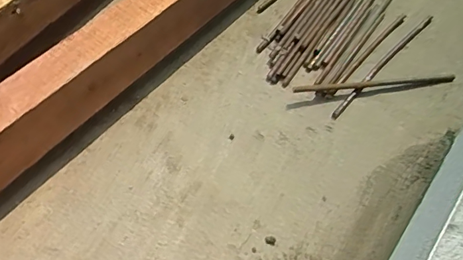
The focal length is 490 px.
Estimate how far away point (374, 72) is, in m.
0.581
